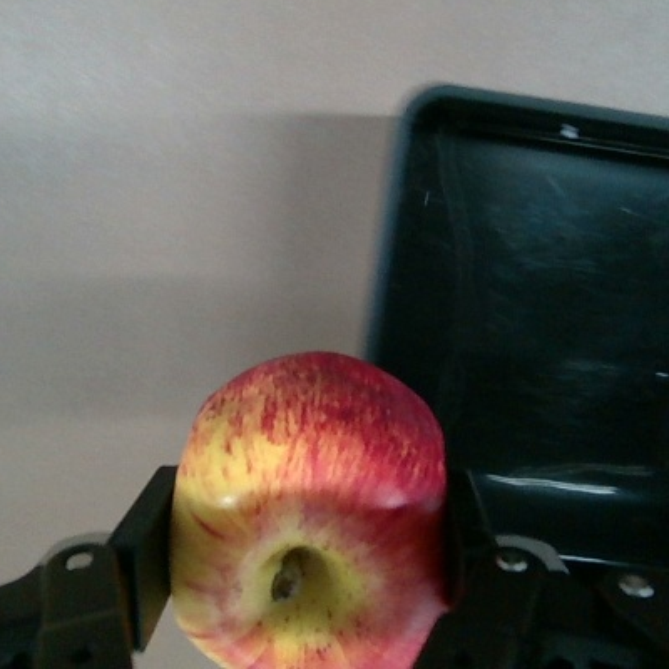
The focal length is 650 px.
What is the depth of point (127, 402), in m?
0.33
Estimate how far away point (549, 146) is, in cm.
29.8
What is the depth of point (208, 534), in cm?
13.0
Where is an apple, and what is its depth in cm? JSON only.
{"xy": [308, 517], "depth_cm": 12.9}
